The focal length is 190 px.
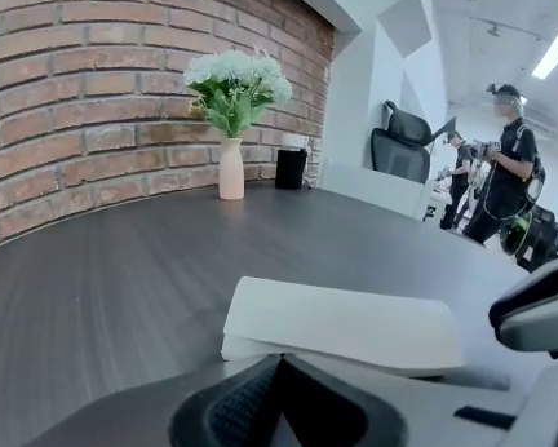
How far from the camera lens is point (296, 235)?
0.930 ft

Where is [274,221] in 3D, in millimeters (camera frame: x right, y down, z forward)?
(-8, -3, 330)

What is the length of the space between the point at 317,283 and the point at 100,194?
18.69 inches

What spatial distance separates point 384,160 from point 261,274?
770 millimetres

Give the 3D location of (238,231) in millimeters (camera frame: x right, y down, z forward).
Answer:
(-59, 12, 280)

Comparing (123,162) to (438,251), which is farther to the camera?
(123,162)

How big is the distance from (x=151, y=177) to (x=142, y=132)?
0.11 m

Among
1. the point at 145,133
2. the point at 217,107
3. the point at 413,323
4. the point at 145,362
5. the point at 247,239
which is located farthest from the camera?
the point at 145,133

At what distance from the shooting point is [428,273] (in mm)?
217

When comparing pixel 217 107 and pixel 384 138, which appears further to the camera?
pixel 384 138

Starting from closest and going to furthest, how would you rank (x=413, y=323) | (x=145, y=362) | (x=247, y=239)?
(x=145, y=362)
(x=413, y=323)
(x=247, y=239)

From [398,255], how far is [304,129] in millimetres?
654

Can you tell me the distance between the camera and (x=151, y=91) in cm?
35.9

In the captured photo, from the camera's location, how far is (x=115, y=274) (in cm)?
16.6

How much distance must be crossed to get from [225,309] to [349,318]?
96 mm

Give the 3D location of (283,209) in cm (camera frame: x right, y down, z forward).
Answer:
(0.9, -2.7, 39.1)

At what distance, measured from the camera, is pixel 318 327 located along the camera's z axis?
0.369 ft

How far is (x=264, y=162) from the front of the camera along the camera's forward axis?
66.3cm

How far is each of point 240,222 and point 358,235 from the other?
0.630 feet

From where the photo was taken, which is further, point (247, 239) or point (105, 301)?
point (247, 239)

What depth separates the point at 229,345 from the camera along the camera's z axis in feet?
0.35

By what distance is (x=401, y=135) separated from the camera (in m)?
0.77

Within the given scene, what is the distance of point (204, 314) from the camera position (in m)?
0.14
